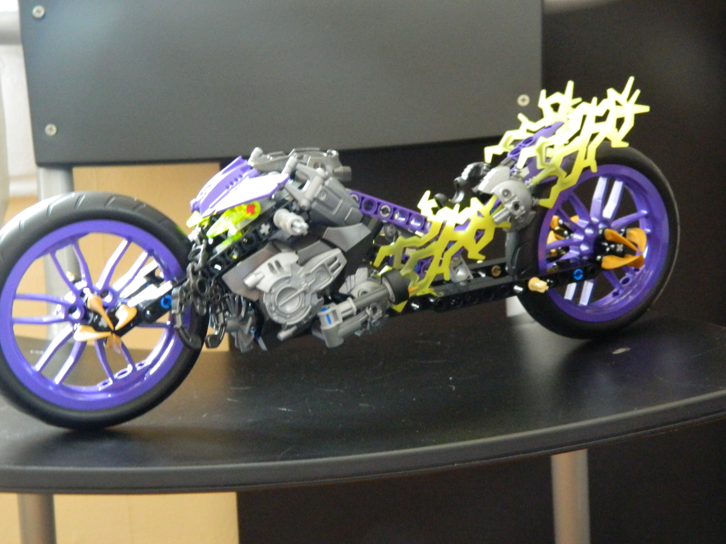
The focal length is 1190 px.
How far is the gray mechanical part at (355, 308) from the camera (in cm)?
48.5
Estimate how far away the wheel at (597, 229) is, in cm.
56.4
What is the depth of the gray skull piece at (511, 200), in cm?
51.2
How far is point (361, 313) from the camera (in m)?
0.48
